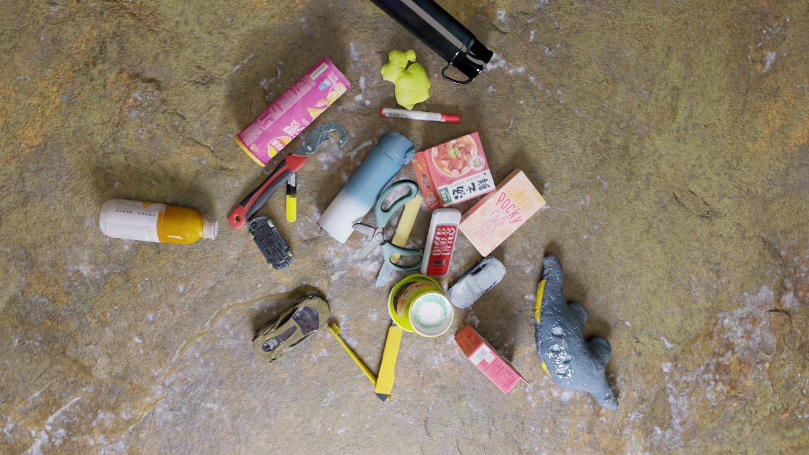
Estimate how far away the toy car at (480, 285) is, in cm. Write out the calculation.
Edge pixels: (452, 302), (501, 262)
Actual span parallel to the image plane ≈ 12.2 cm
Span in pixels = √((501 − 452)² + (302 − 262)²) = 63 px
Focal length ≈ 580 px
Distance = focal length × actual span ÷ span in pixels = 580 × 12.2 ÷ 63 = 112.3 cm
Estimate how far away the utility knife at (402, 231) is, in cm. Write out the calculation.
Edge pixels: (389, 187), (386, 283)
Actual span parallel to the image plane ≈ 17.8 cm
Span in pixels = √((389 − 386)² + (283 − 187)²) = 96 px
Distance = focal length × actual span ÷ span in pixels = 580 × 17.8 ÷ 96 = 107.5 cm
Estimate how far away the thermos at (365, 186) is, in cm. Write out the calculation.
Edge pixels: (405, 137), (328, 233)
Actual span parallel to the image plane ≈ 22.2 cm
Span in pixels = √((405 − 328)² + (233 − 137)²) = 123 px
Distance = focal length × actual span ÷ span in pixels = 580 × 22.2 ÷ 123 = 104.7 cm
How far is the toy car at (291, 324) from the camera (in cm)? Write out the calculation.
Edge pixels: (255, 353), (326, 301)
Actual span parallel to the image plane ≈ 16.3 cm
Span in pixels = √((326 − 255)² + (353 − 301)²) = 88 px
Distance = focal length × actual span ÷ span in pixels = 580 × 16.3 ÷ 88 = 107.4 cm
